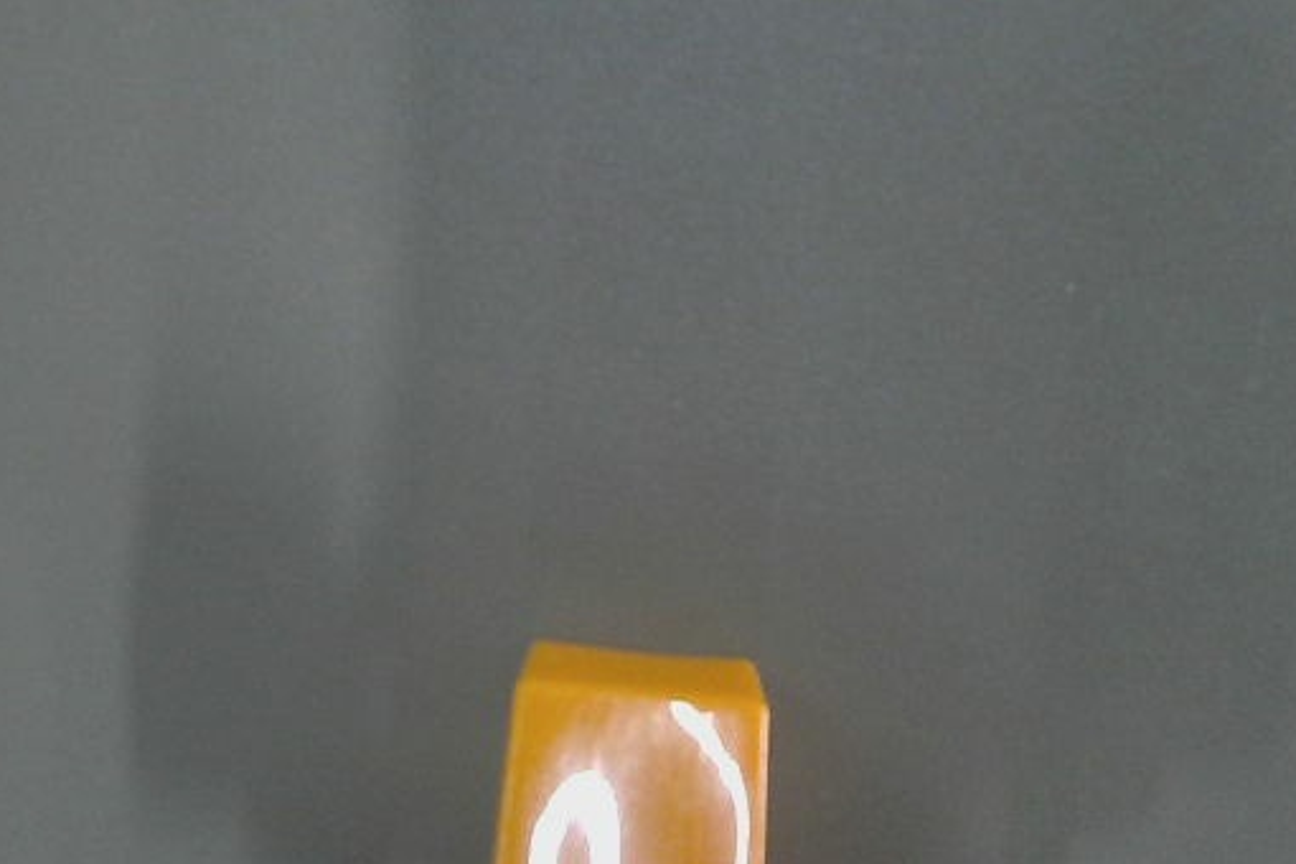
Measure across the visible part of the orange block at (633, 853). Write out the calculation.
True size ≈ 3.1 cm
Endpoints: (496, 847), (762, 860)
Size in the image = √((762 − 496)² + (860 − 847)²) = 266 px
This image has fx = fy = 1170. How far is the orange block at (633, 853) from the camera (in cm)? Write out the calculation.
Distance from the camera = focal length × true size ÷ size in the image = 1170 × 3.1 ÷ 266 = 13.6 cm
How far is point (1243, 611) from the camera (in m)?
0.16
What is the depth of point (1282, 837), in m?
0.16
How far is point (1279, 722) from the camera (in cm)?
15.9
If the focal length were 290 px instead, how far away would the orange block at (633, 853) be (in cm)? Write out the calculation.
Distance from the camera = focal length × true size ÷ size in the image = 290 × 3.1 ÷ 266 = 3.4 cm
